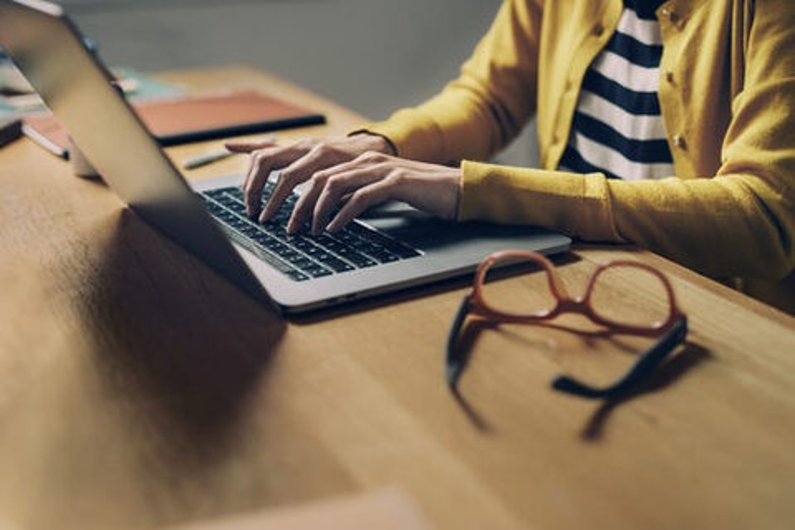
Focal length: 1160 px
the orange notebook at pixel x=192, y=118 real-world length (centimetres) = 28.6
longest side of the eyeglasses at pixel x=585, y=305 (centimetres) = 13.6
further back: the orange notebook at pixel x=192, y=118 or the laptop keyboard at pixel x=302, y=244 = orange notebook
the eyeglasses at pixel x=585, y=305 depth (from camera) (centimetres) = 68.0
